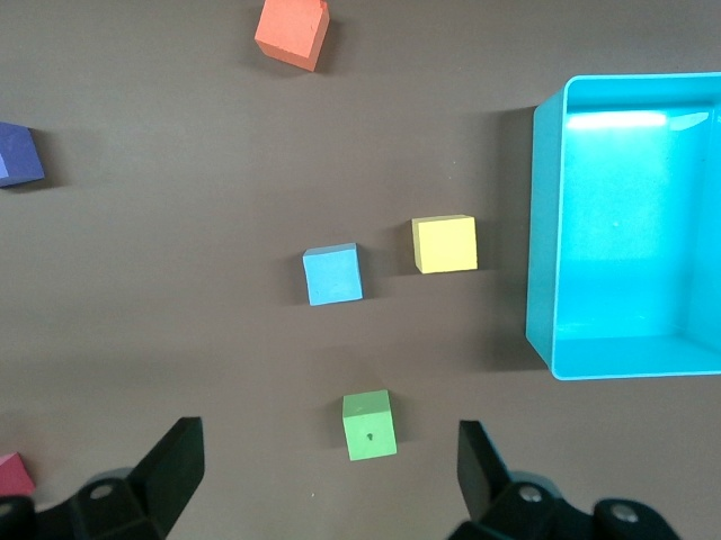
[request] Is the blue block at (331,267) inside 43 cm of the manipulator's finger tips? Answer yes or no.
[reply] yes
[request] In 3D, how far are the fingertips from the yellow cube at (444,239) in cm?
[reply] 35.3
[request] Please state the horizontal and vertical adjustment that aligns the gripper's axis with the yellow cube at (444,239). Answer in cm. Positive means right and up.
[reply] [10.5, 5.8]
